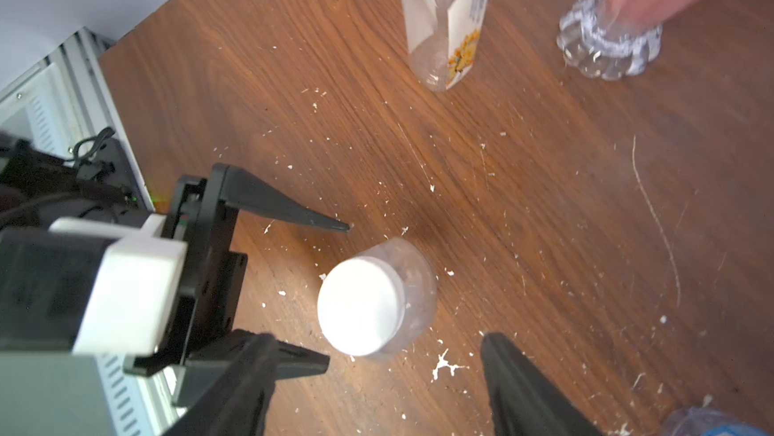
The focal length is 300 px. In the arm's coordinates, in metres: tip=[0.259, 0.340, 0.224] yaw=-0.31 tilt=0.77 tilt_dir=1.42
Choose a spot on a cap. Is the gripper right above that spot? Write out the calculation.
Cap: pixel (361, 304)
Spot straight below the gripper: (382, 327)
Error right in the picture ≈ -0.009 m
Error up in the picture ≈ 0.009 m
Picture right, in the arm's axes = (cos(yaw), sin(yaw)) = (cos(-0.31), sin(-0.31)) = (0.952, -0.305)
Picture up, in the arm's axes = (-sin(yaw), cos(yaw)) = (0.305, 0.952)
Move = error right × picture right + error up × picture up = -0.009 × (0.952, -0.305) + 0.009 × (0.305, 0.952) = (-0.006, 0.011) m
Goal = tip + move = (0.259, 0.340) + (-0.006, 0.011) = (0.253, 0.351) m
Distance to move = √((-0.006)² + 0.011²) = 0.013 m
Lined up (within 0.02 m)? 0.013 < 0.02, so yes
